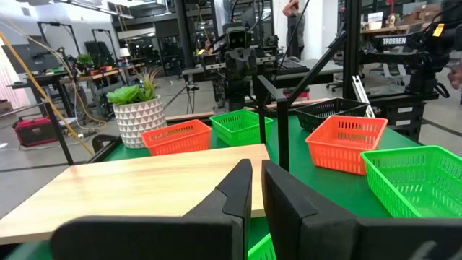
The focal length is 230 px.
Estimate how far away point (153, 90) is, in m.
0.652
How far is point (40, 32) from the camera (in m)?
3.382
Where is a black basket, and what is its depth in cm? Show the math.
Location: (356, 107)
Endpoints: (299, 121), (362, 102)
Span in the image = √((362 − 299)² + (121 − 102)²) = 66 px
True span ≈ 16.7 cm
Distance from the camera = focal length × true span / span in the image = 230 × 16.7 / 66 = 58.2 cm
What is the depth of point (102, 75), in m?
3.564
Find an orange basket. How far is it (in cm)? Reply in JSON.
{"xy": [172, 141], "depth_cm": 52.0}
